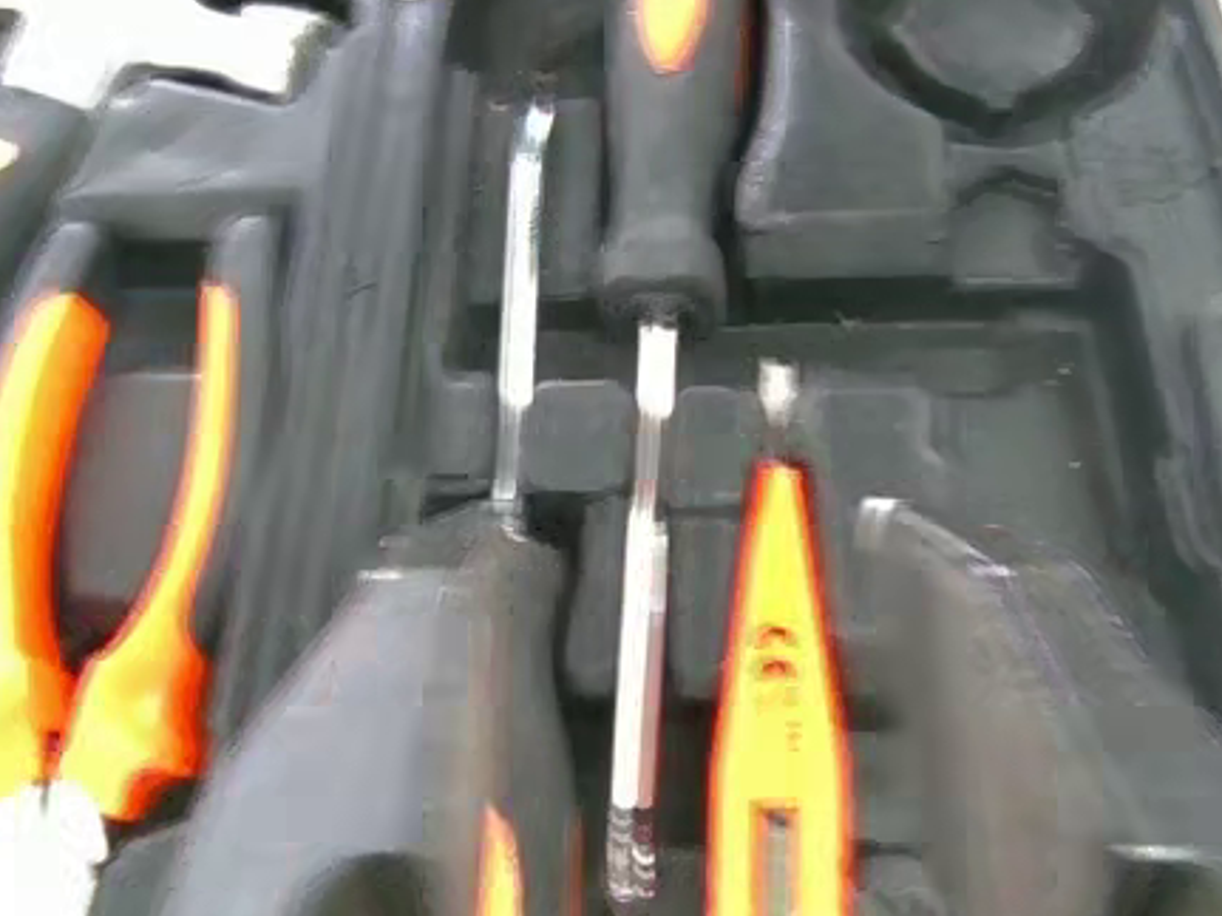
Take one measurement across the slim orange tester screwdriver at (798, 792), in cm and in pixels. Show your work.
Physical span ≈ 1.9 cm
Opposite edges: (713, 792), (851, 792)
Span in the image = 851 - 713 = 138 px
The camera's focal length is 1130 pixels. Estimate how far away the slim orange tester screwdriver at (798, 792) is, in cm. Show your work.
Depth = focal length · physical span / span in the image = 1130 · 1.9 / 138 = 15.6 cm
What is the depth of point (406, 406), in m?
0.181
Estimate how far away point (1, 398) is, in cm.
18.6
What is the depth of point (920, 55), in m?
0.205
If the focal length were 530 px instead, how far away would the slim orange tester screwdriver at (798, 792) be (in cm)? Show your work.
Depth = focal length · physical span / span in the image = 530 · 1.9 / 138 = 7.3 cm
